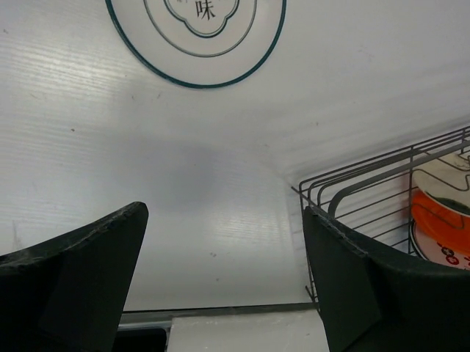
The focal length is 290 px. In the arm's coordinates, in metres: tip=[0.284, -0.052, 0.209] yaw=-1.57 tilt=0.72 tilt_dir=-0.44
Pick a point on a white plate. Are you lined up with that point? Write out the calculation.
White plate: at (198, 43)
Going straight down, the gripper lands at: (170, 153)
Error right in the image ≈ 0.034 m
Error up in the image ≈ 0.118 m
Image right, in the arm's axes = (cos(yaw), sin(yaw)) = (cos(-1.57), sin(-1.57)) = (0.001, -1.000)
Image up, in the arm's axes = (-sin(yaw), cos(yaw)) = (1.000, 0.001)
Move = error right · image right + error up · image up = 0.034 · (0.001, -1.000) + 0.118 · (1.000, 0.001) = (0.118, -0.034) m
New position = tip + move = (0.284, -0.052) + (0.118, -0.034) = (0.402, -0.086) m
Distance to move = √(0.118² + (-0.034)²) = 0.123 m
Lined up (within 0.02 m)? 0.123 ≥ 0.02, so no
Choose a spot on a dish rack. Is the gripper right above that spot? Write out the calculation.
Dish rack: at (366, 194)
Going straight down, the gripper lands at: (170, 153)
Error right in the image ≈ 0.294 m
Error up in the image ≈ -0.078 m
Image right, in the arm's axes = (cos(yaw), sin(yaw)) = (cos(-1.57), sin(-1.57)) = (0.001, -1.000)
Image up, in the arm's axes = (-sin(yaw), cos(yaw)) = (1.000, 0.001)
Move = error right · image right + error up · image up = 0.294 · (0.001, -1.000) + (-0.078) · (1.000, 0.001) = (-0.078, -0.294) m
New position = tip + move = (0.284, -0.052) + (-0.078, -0.294) = (0.206, -0.346) m
Distance to move = √((-0.078)² + (-0.294)²) = 0.304 m
Lined up (within 0.02 m)? 0.304 ≥ 0.02, so no
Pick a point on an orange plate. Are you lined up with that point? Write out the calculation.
Orange plate: at (431, 215)
Going straight down, the gripper lands at: (170, 153)
Error right in the image ≈ 0.372 m
Error up in the image ≈ -0.104 m
Image right, in the arm's axes = (cos(yaw), sin(yaw)) = (cos(-1.57), sin(-1.57)) = (0.001, -1.000)
Image up, in the arm's axes = (-sin(yaw), cos(yaw)) = (1.000, 0.001)
Move = error right · image right + error up · image up = 0.372 · (0.001, -1.000) + (-0.104) · (1.000, 0.001) = (-0.104, -0.372) m
New position = tip + move = (0.284, -0.052) + (-0.104, -0.372) = (0.180, -0.424) m
Distance to move = √((-0.104)² + (-0.372)²) = 0.386 m
Lined up (within 0.02 m)? 0.386 ≥ 0.02, so no
